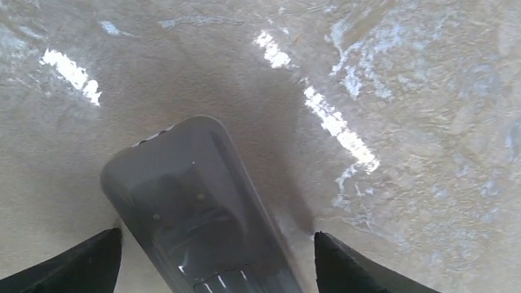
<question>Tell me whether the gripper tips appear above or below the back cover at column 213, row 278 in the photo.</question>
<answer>above</answer>
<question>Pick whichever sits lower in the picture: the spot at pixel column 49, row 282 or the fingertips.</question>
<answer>the spot at pixel column 49, row 282</answer>
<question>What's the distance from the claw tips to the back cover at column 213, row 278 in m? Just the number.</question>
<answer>0.020</answer>
